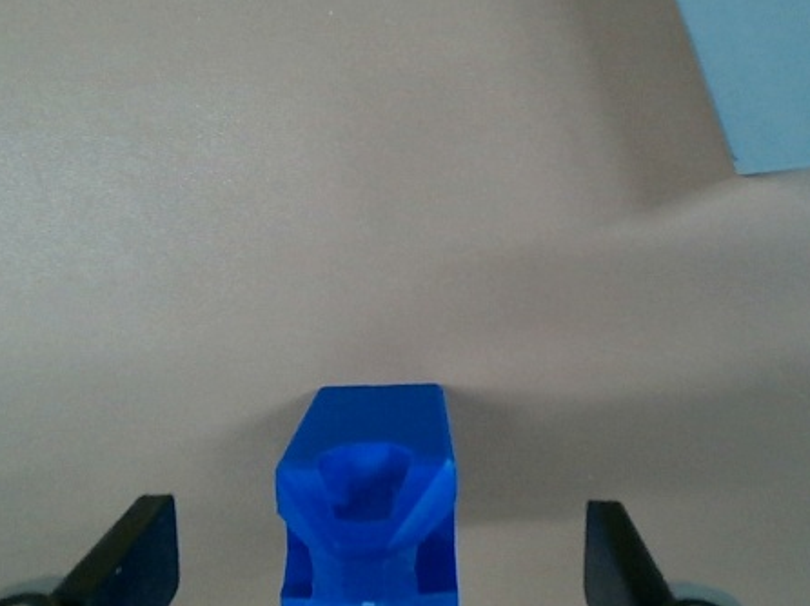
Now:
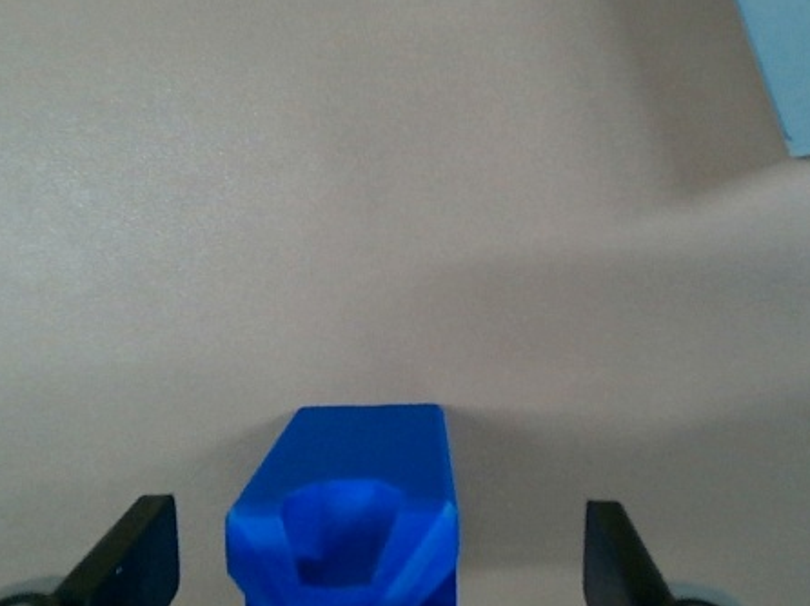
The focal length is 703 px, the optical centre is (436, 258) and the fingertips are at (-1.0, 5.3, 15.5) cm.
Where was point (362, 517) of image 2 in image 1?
[380, 471]
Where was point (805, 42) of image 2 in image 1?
[743, 83]
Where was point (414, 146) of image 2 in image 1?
[418, 165]
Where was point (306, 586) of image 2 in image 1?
[339, 520]
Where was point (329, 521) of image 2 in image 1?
[353, 475]
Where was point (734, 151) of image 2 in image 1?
[690, 169]
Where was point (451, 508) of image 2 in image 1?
[450, 464]
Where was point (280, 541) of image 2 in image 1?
[319, 487]
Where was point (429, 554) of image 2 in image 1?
[434, 497]
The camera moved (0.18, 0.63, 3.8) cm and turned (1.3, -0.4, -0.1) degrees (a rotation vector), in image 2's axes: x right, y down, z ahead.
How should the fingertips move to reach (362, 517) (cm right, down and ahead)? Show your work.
Same point in image 1: (380, 471)
Lens distortion: small
With the camera's turn undone = (380, 471) rotated by (-1.3, 0.4, 0.1) degrees = (384, 488)
Parallax in y = 488 − 517 = -29 px
Pixels from centre = 488 − 258 = 230 px
Depth = (focal length × move down − pixels from centre × move ahead) / parallax = (703 × 0.63 − 230 × 3.8) / (-29) = (442.89 − 874) / (-29) = -431.11 / (-29) = 14.9 cm
Right of the camera = (x − centre x) × depth / focal length = (362 − 436) × 14.9 / 703 = -1.6 cm
Down from the camera = (y − centre y) × depth / focal length = (517 − 258) × 14.9 / 703 = 5.5 cm
Offset = (right, down, depth) − fingertips = (-1.6, 5.5, 14.9) − (-1.0, 5.3, 15.5) = (-0.6, 0.2, -0.6) cm
Would the fingertips close on that exact spot? yes
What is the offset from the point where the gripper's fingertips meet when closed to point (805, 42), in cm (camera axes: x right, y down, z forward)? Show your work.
Same point in image 1: (743, 83)
Lens distortion: small
With the camera's turn undone = (743, 83) rotated by (-1.3, 0.4, 0.1) degrees = (747, 100)
Parallax in x = 747 − 805 = -58 px
Pixels from centre = 747 − 436 = 311 px
Depth = (focal length × move right − pixels from centre × move ahead) / parallax = (703 × 0.18 − 311 × 3.8) / (-58) = (126.54 − 1181.8) / (-58) = -1055.26 / (-58) = 18.2 cm
Right of the camera = (x − centre x) × depth / focal length = (805 − 436) × 18.2 / 703 = 9.6 cm
Down from the camera = (y − centre y) × depth / focal length = (42 − 258) × 18.2 / 703 = -5.6 cm
Offset = (right, down, depth) − fingertips = (9.6, -5.6, 18.2) − (-1.0, 5.3, 15.5) = (10.6, -10.9, 2.7) cm
Would the fingertips close on that exact spot? no
